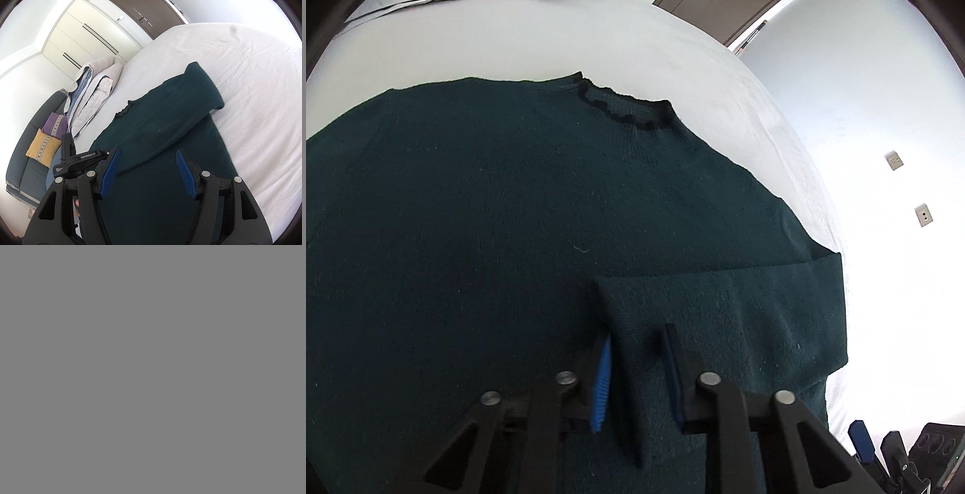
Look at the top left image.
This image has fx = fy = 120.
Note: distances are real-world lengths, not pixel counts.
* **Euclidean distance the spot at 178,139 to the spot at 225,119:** 8.9 centimeters.
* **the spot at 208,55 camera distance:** 28.8 centimeters.
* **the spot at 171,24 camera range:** 198.6 centimeters.
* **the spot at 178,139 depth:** 20.4 centimeters.
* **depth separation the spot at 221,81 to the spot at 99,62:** 67.9 centimeters.
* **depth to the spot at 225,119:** 16.4 centimeters.
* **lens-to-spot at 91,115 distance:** 86.5 centimeters.
